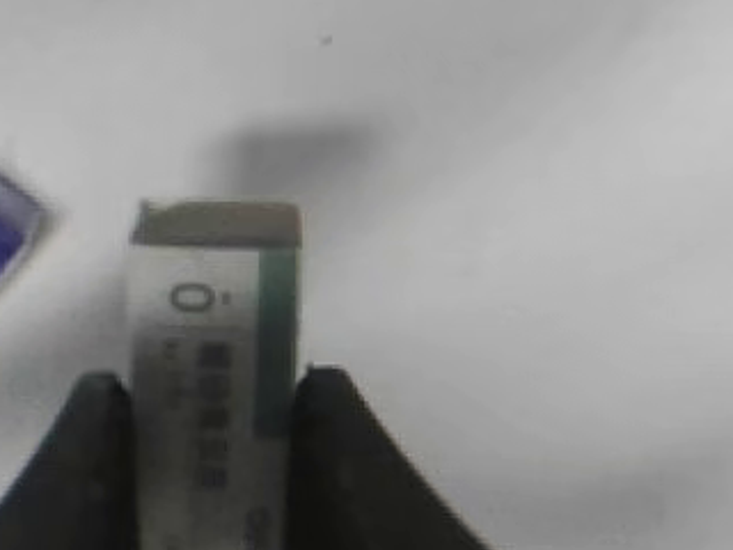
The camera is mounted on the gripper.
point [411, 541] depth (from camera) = 0.09 metres
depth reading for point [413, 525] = 0.09 metres
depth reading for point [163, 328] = 0.11 metres
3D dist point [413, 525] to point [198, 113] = 0.06 metres
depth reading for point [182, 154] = 0.13 metres
